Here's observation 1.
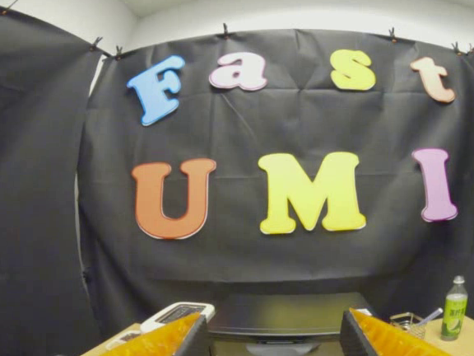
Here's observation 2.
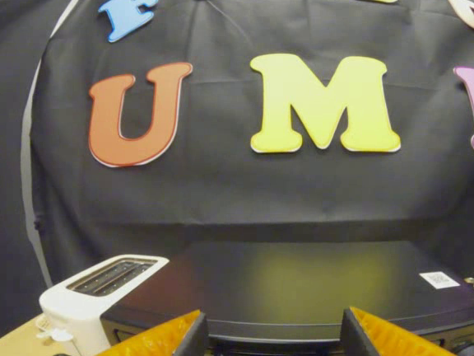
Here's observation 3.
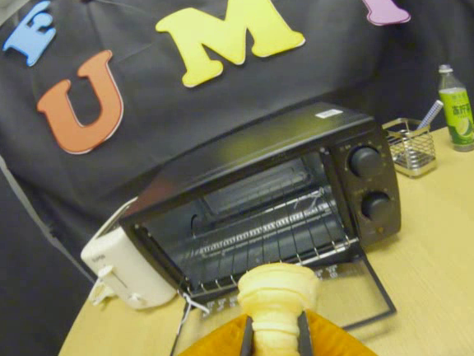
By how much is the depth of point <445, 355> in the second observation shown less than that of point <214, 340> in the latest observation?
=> 41 mm.
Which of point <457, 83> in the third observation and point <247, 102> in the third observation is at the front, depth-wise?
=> Point <457, 83> in the third observation.
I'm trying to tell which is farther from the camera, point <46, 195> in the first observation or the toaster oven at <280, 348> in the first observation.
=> Point <46, 195> in the first observation.
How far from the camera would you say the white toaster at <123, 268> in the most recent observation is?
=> ~371 mm.
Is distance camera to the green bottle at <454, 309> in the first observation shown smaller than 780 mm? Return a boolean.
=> True
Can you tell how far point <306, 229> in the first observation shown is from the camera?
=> ~795 mm.
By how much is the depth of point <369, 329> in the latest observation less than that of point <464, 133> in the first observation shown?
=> 567 mm.
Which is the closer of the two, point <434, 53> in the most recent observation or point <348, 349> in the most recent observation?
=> Point <348, 349> in the most recent observation.
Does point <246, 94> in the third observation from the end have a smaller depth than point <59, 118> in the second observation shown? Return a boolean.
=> False
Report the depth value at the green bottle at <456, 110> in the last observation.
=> ~370 mm.
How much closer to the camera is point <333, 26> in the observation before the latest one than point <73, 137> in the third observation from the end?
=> 340 mm.
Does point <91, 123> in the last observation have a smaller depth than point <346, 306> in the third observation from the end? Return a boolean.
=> False
